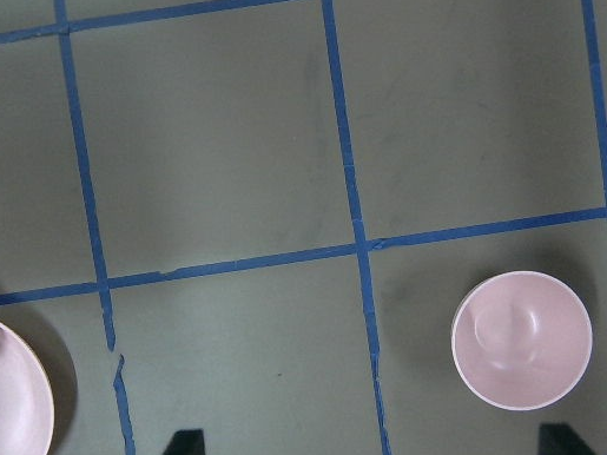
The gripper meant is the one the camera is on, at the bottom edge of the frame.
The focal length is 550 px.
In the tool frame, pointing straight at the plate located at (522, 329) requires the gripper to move down.
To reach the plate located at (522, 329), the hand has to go right.
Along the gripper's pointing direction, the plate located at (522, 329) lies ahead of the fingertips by 350 millimetres.
